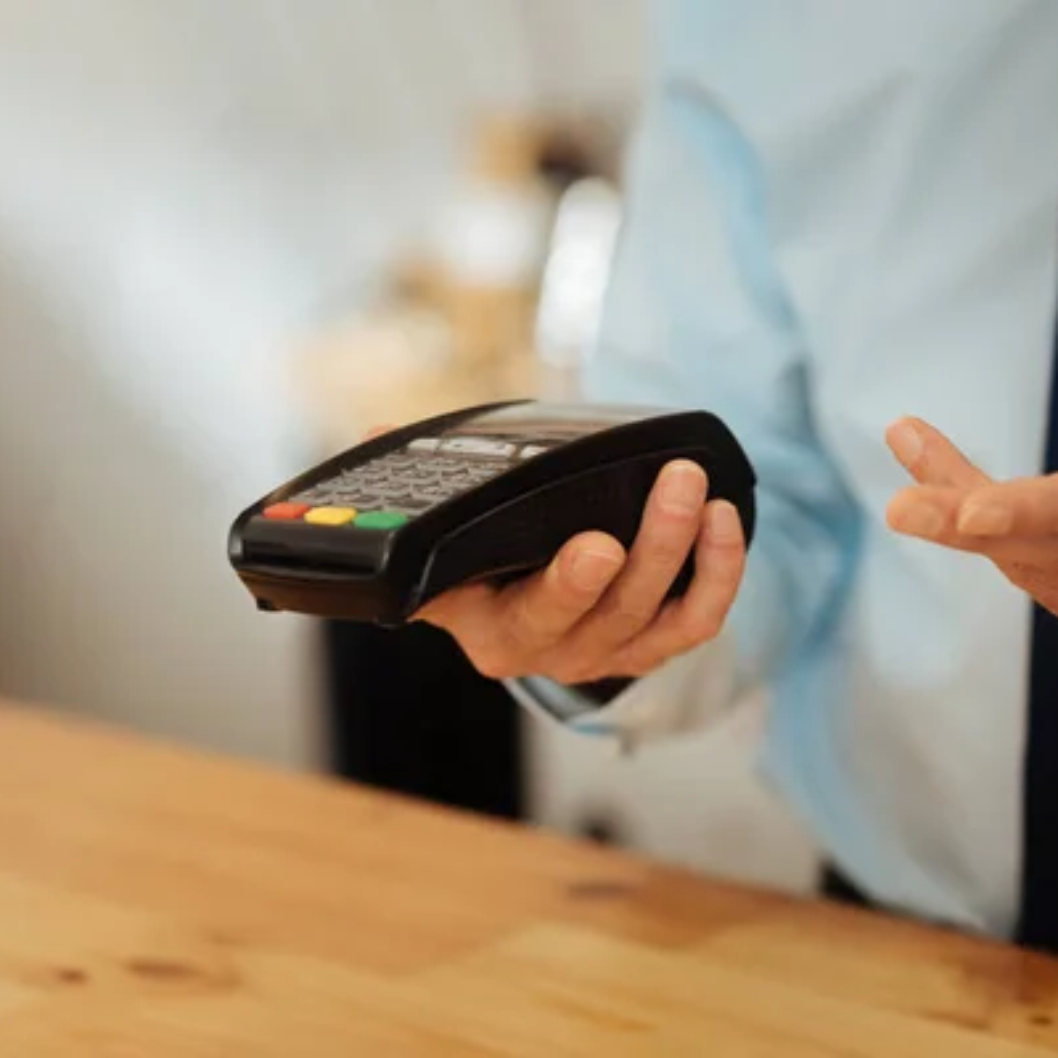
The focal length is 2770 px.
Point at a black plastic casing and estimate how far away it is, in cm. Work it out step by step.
Position in the image: (480, 514)
Edge pixels: (242, 577), (739, 450)
Size in pixels = sqrt((739 - 242)**2 + (577 - 450)**2) = 513 px
Real size ~ 17.0 cm
Depth = focal length * real size / size in pixels = 2770 * 17.0 / 513 = 91.8 cm
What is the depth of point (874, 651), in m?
1.208
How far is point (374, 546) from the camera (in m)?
0.884
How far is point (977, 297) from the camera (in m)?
1.166
